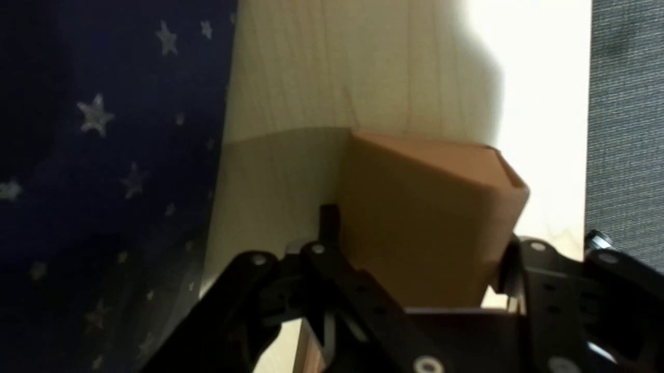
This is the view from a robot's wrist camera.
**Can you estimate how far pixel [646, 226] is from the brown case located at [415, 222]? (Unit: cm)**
Straight line: 134.2 cm.

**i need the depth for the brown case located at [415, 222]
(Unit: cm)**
It's roughly 12.7 cm from the lens.

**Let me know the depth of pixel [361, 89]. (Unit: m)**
Approximately 0.157 m.

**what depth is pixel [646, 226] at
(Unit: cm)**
It's 112.4 cm away.

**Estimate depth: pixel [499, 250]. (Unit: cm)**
Pixel [499, 250] sits about 12.1 cm away.

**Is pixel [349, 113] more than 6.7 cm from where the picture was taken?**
yes

